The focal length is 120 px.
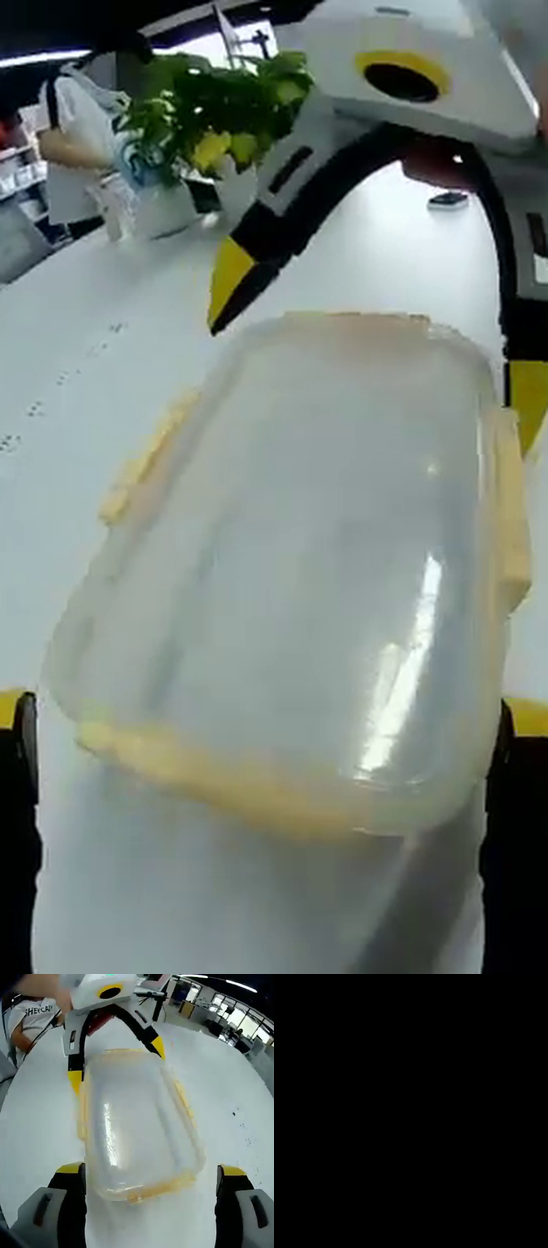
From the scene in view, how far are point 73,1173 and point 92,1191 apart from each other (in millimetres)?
74

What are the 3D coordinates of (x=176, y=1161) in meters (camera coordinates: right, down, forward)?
(0.057, 0.074, 0.159)

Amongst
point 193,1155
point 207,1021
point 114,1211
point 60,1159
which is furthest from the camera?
point 207,1021

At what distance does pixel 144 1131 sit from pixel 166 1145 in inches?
1.50

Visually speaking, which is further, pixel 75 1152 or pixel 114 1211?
pixel 75 1152

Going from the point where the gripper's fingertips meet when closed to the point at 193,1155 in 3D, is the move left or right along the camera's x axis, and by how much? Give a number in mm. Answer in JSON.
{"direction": "right", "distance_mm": 65}

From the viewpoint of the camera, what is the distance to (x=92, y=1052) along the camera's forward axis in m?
0.26

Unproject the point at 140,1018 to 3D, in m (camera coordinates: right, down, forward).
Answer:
(0.002, -0.135, 0.140)

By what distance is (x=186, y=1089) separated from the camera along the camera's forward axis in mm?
239

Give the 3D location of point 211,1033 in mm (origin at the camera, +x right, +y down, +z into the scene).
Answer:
(2505, -2741, 2984)

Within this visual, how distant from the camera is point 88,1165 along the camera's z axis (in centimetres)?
14.0

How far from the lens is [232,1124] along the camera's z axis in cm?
21.3

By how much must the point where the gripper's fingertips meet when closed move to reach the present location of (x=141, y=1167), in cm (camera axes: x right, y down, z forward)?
(-1.9, 1.7, 2.3)

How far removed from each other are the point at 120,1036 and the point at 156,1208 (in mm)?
418

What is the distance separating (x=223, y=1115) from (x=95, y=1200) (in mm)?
291

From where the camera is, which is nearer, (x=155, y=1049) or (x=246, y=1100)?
(x=155, y=1049)

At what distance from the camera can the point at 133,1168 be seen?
14.6 centimetres

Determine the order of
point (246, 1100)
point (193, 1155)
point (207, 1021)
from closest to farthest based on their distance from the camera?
1. point (193, 1155)
2. point (246, 1100)
3. point (207, 1021)

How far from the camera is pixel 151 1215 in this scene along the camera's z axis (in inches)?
4.62

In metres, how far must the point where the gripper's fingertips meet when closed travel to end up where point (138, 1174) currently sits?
0.04

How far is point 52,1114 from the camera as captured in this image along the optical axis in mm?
173

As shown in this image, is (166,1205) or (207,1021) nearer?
(166,1205)

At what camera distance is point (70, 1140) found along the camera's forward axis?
6.20 inches

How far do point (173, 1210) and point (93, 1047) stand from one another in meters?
0.38

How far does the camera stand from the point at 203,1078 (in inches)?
10.72

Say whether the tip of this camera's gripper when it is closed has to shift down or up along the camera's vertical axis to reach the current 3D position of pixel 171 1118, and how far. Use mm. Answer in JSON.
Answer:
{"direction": "up", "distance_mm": 45}

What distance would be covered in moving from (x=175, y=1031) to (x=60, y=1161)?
0.56 m
